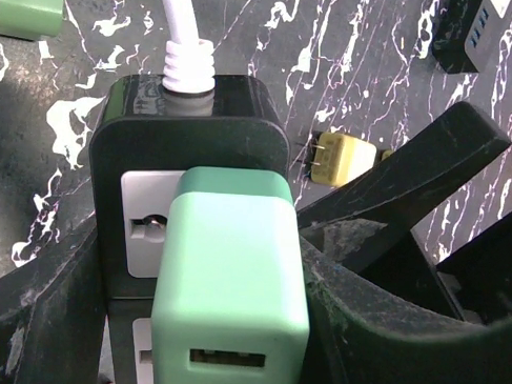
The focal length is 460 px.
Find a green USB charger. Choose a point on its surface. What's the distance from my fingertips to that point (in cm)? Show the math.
Where the fingertips would meet: pixel (189, 221), depth ≈ 14.9 cm
Green USB charger: pixel (231, 326), depth ≈ 7.6 cm
Ahead = object depth - fingertip depth = 7.6 - 14.9 = -7.3 cm
Right of the fingertips ≈ 0.8 cm
Down from the fingertips ≈ 0.9 cm
Total distance = sqrt(ahead^2 + right^2 + down^2) = sqrt((-7.3)^2 + 0.8^2 + 0.9^2) = 7.4 cm
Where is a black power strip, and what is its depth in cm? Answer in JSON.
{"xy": [475, 20], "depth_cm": 41.3}
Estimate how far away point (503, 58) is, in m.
0.51
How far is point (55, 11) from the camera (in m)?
0.20
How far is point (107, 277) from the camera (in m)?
0.12
